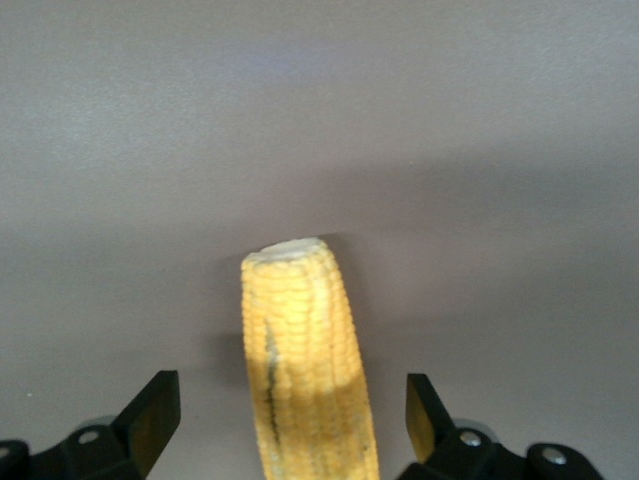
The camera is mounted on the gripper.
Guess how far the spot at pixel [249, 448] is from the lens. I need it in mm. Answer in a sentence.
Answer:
That's 195 mm.
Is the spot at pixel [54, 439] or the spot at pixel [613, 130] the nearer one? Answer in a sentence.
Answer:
The spot at pixel [613, 130] is closer to the camera.
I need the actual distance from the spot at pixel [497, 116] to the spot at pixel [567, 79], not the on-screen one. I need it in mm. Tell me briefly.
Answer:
~30 mm
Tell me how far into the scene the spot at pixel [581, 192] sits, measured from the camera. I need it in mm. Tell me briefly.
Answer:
Depth: 164 mm.
